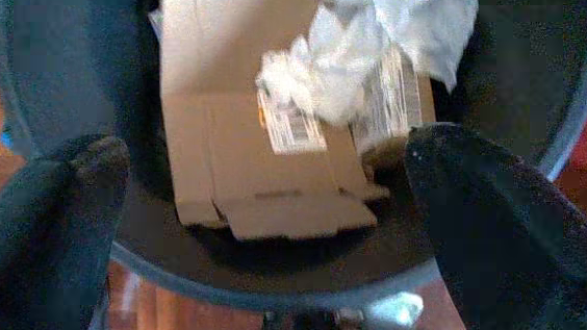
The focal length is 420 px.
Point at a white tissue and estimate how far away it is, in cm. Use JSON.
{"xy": [412, 0], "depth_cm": 28.9}
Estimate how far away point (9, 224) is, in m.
0.062
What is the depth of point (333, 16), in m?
0.324
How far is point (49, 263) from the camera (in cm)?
6.4
